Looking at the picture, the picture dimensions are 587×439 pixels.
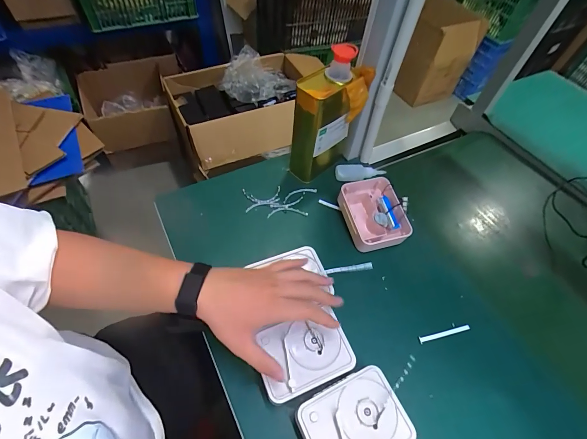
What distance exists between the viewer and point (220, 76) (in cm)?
148.4

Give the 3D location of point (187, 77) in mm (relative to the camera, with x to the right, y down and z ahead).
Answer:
(-494, -666, 1446)

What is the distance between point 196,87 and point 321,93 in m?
1.236

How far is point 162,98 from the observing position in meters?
1.555

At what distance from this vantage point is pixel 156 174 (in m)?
1.603

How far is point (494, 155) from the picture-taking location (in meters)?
0.836

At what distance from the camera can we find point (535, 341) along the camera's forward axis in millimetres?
735

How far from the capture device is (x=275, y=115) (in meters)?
1.258

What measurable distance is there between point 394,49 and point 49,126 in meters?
1.090

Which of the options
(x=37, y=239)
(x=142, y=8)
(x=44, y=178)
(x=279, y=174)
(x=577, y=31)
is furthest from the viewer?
(x=577, y=31)

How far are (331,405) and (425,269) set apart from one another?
0.286 m

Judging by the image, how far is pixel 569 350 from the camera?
2.334 ft

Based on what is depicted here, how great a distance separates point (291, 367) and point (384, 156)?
0.599 meters

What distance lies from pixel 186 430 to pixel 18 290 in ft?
1.210

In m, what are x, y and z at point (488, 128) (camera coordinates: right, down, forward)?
(0.502, -0.235, 0.796)

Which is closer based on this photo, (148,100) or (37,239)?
(37,239)

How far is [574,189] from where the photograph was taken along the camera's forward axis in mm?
689

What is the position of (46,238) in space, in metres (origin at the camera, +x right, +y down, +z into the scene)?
(-0.282, 0.022, 0.353)

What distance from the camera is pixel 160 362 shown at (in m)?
0.562

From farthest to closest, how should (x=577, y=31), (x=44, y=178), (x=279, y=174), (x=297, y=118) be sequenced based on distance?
(x=577, y=31) → (x=44, y=178) → (x=279, y=174) → (x=297, y=118)

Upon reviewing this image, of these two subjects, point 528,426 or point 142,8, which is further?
point 142,8

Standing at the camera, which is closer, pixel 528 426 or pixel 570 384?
pixel 528 426

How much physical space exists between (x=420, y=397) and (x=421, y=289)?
164mm
